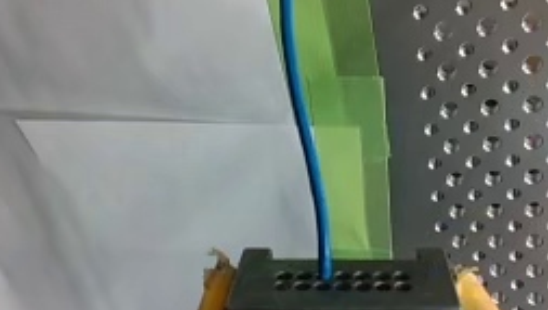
Find the depth of point x=152, y=9. (in mm) Answer in JSON.
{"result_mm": 358}
Tell me if point x=87, y=92 is nearer to the camera than 300 mm. Answer in JSON.
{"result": false}
What distance is point x=128, y=70 from the camera at? (in mm) Answer in JSON.
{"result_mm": 384}
Please determine how far apart point x=343, y=59 and point x=87, y=92 are. (in mm) Answer in JSON.
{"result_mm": 161}
What distance is point x=481, y=209 from the camera at? (in mm) Answer in JSON.
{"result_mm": 348}
Tell me how far into the scene point x=516, y=291 sits, measured from the camera. (in mm) Answer in JSON.
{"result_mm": 365}
What distance separates point x=343, y=59 from the camera? (in mm) Answer in JSON.
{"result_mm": 335}
Based on this photo, what's the distance between point x=128, y=70 and point x=152, y=9? (in mm) Answer in JSON.
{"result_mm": 42}
